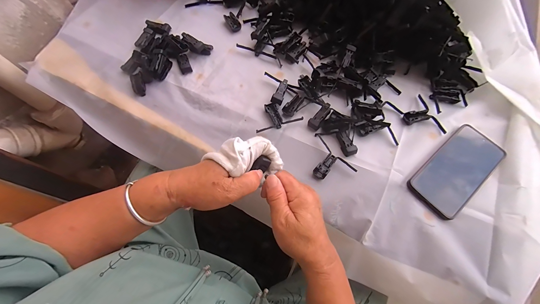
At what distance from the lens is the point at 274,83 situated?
42.5 cm

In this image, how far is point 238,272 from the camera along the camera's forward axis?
0.346m

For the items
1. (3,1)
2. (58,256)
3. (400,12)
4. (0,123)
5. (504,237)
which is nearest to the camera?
(58,256)

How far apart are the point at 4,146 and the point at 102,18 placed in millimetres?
357

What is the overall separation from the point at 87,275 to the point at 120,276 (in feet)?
0.095

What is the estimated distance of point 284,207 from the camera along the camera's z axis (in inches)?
10.10

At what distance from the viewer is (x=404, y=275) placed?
12.54 inches

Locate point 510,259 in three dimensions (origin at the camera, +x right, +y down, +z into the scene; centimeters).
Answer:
(33.2, 14.8, 31.6)

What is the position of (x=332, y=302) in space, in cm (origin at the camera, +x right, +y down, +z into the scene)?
(6.7, 16.0, 24.5)

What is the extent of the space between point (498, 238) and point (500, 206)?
49mm

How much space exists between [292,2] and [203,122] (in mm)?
316

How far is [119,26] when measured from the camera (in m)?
0.471

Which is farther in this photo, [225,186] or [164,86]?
[164,86]

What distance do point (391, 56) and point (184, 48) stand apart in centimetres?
39.3

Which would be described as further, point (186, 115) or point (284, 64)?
point (284, 64)

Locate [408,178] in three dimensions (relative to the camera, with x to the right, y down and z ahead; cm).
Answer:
(22.1, 4.2, 36.5)

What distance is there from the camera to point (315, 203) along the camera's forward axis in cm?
26.3

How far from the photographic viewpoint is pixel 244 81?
1.429 ft

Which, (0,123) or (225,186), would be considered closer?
(225,186)

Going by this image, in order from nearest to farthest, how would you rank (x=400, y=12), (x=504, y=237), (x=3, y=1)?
1. (x=504, y=237)
2. (x=400, y=12)
3. (x=3, y=1)

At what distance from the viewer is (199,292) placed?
0.251 metres

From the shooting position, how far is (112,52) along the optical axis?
0.450 m

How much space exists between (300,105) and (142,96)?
0.290 m
